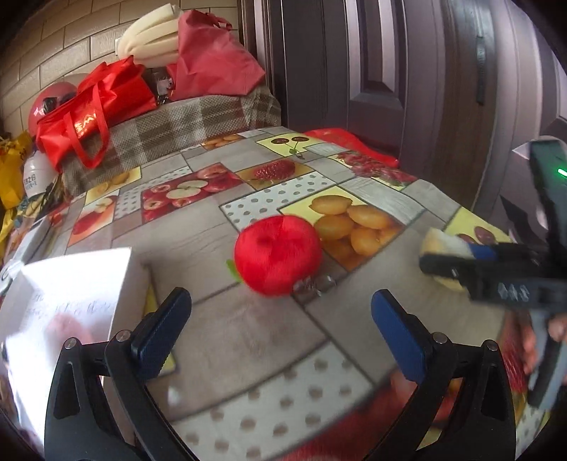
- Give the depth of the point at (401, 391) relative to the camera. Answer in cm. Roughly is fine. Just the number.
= 10
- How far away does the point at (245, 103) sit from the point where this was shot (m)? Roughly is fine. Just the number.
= 0.55
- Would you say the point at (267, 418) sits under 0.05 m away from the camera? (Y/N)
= N
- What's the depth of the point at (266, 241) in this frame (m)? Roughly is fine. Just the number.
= 0.15
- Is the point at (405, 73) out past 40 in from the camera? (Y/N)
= N
